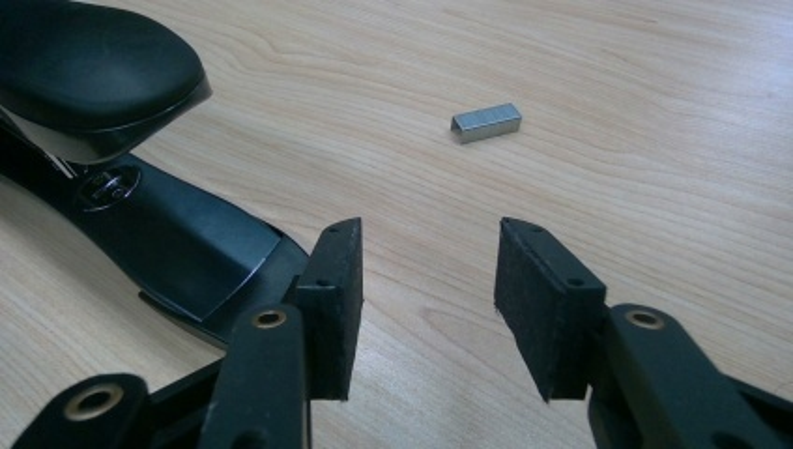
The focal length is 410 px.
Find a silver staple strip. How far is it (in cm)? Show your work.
Location: (483, 124)
Opposite edges: (453, 130), (521, 115)
Apparent size = sqrt((521 - 453)^2 + (130 - 115)^2) = 70 px
True size: about 3.6 cm
Depth = focal length * true size / apparent size = 410 * 3.6 / 70 = 21.1 cm
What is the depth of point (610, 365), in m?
0.07
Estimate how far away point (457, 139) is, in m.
0.21
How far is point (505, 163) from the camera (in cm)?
20.4
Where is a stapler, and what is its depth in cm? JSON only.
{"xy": [103, 77], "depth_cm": 7.9}
